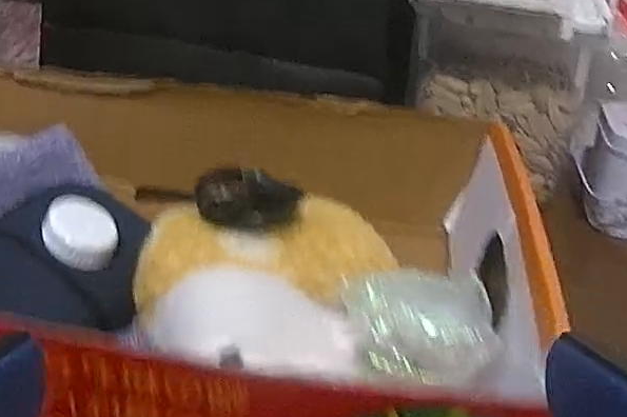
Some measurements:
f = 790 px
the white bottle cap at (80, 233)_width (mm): 32
